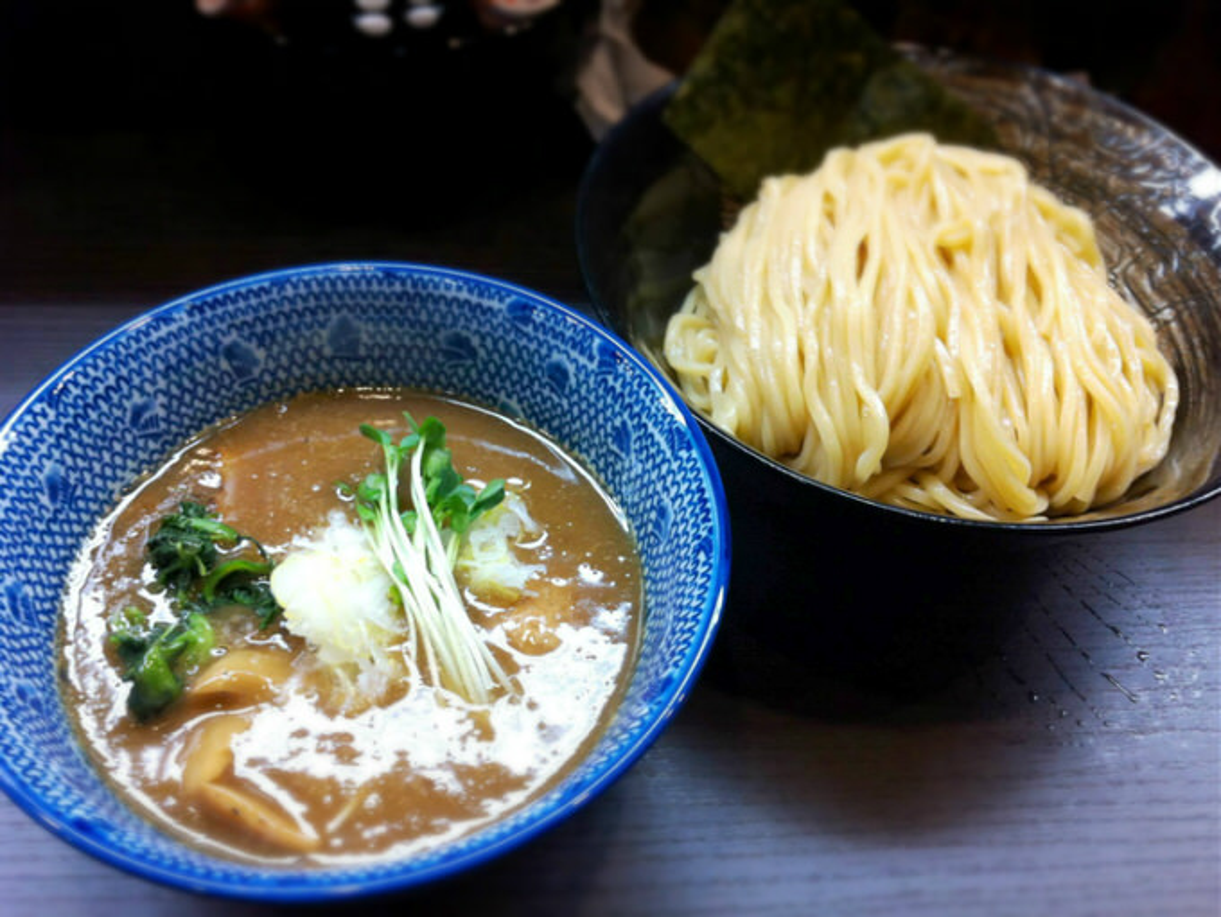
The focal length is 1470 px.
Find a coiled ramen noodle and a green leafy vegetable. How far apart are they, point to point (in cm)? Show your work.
Coiled ramen noodle: pixel (927, 336), depth: about 37.3 cm
Green leafy vegetable: pixel (430, 553), depth: about 31.3 cm
Offset in the image plane: about 12.9 cm
Depth offset = 37.3 - 31.3 = 6.0 cm
Straight-line distance = sqrt(offset in the image plane^2 + depth offset^2) = sqrt(12.9^2 + 6.0^2) = 14.2 cm
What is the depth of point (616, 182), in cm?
42.4
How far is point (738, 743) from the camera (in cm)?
33.0
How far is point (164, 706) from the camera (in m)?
0.290
